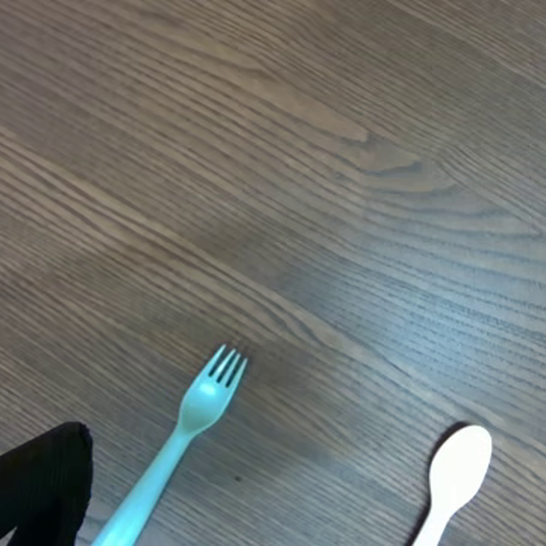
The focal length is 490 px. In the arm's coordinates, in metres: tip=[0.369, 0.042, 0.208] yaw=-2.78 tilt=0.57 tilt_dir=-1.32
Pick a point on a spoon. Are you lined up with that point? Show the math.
Spoon: pixel (461, 460)
Spot straight below the gripper: (308, 366)
Offset right in the image ≈ 0.096 m
Offset up in the image ≈ -0.057 m
Image right, in the arm's axes = (cos(yaw), sin(yaw)) = (cos(-2.78), sin(-2.78)) = (-0.935, -0.354)
Image up, in the arm's axes = (-sin(yaw), cos(yaw)) = (0.354, -0.935)
Move = offset right * image right + offset up * image up = 0.096 * (-0.935, -0.354) + (-0.057) * (0.354, -0.935) = (-0.110, 0.019) m
New position = tip + move = (0.369, 0.042) + (-0.110, 0.019) = (0.259, 0.061) m
Distance to move = sqrt((-0.110)^2 + 0.019^2) = 0.112 m
Lined up (within 0.02 m)? 0.112 >= 0.02, so no
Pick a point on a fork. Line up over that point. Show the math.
Fork: pixel (211, 389)
Spot straight below the gripper: (308, 366)
Offset right in the image ≈ -0.059 m
Offset up in the image ≈ -0.014 m
Image right, in the arm's axes = (cos(yaw), sin(yaw)) = (cos(-2.78), sin(-2.78)) = (-0.935, -0.354)
Image up, in the arm's axes = (-sin(yaw), cos(yaw)) = (0.354, -0.935)
Move = offset right * image right + offset up * image up = -0.059 * (-0.935, -0.354) + (-0.014) * (0.354, -0.935) = (0.050, 0.034) m
New position = tip + move = (0.369, 0.042) + (0.050, 0.034) = (0.419, 0.076) m
Distance to move = sqrt(0.050^2 + 0.034^2) = 0.060 m
Lined up before moving (within 0.02 m)? 0.060 >= 0.02, so no
